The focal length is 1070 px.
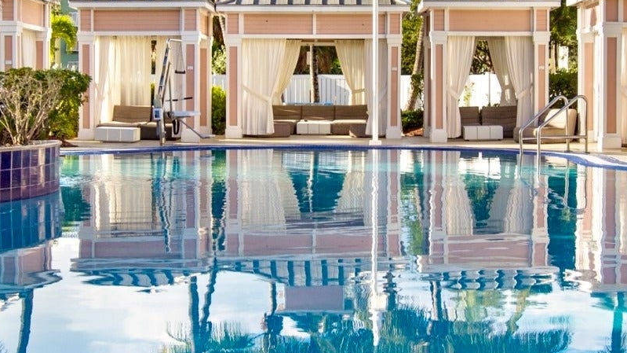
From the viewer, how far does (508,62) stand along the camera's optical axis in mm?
22806

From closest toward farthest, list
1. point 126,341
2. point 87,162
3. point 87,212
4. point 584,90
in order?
point 126,341 < point 87,212 < point 87,162 < point 584,90

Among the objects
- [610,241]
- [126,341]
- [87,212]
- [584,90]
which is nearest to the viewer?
[126,341]

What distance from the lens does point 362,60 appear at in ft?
80.7

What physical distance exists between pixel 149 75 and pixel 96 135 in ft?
6.86

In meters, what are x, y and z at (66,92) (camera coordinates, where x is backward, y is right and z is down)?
(-17.08, -3.96, -1.35)

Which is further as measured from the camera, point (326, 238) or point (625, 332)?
point (326, 238)

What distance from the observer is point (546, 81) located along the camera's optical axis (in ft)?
72.9

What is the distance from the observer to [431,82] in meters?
22.7

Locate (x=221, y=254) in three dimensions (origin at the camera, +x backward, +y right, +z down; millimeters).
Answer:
(-7677, -658, 554)

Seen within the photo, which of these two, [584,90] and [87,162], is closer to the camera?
[87,162]

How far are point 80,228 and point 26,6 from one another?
13.8 m

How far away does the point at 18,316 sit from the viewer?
561cm

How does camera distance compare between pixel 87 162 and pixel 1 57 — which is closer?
pixel 87 162

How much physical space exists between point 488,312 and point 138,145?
611 inches

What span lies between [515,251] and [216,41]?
28.0 m

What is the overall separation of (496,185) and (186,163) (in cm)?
578

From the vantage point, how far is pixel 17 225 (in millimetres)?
9354

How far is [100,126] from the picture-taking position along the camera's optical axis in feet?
72.1

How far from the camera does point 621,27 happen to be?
19.2m

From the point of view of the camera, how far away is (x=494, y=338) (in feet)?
16.8

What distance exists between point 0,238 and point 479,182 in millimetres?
6721

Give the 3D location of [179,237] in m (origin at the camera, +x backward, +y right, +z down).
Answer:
(-8.52, -1.07, 0.48)
